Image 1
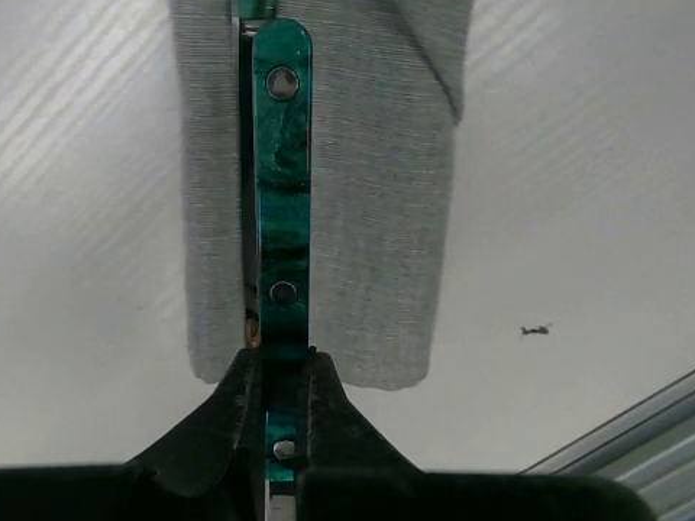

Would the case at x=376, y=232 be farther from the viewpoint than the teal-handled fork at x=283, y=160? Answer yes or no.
Yes
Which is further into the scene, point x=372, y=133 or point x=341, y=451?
point x=372, y=133
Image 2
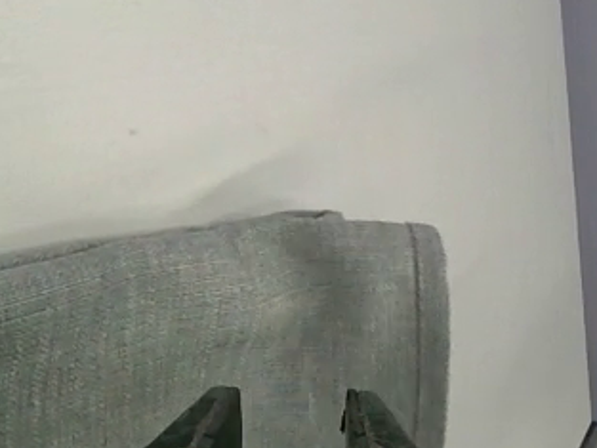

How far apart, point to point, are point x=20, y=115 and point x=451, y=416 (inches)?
11.6
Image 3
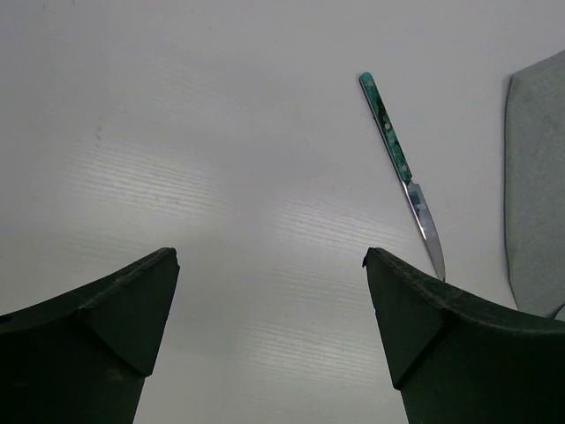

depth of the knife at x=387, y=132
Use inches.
13.7
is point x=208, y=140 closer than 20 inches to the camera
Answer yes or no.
Yes
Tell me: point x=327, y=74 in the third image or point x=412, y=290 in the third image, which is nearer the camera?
point x=412, y=290 in the third image
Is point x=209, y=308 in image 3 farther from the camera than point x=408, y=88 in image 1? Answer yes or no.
Yes
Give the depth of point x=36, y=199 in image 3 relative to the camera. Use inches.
10.6
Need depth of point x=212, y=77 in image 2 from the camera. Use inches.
9.6
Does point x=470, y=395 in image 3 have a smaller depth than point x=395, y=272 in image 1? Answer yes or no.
Yes
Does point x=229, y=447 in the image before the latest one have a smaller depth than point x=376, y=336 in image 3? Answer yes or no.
Yes
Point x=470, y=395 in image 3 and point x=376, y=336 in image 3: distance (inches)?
11.4
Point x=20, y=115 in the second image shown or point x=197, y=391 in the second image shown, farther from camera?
point x=197, y=391 in the second image shown
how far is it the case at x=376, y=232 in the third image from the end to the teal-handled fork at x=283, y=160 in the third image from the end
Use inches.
3.1
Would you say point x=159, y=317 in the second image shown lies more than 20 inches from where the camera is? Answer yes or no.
No
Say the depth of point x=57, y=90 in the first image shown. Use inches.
6.6
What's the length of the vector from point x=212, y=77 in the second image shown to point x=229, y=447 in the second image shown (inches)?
5.7
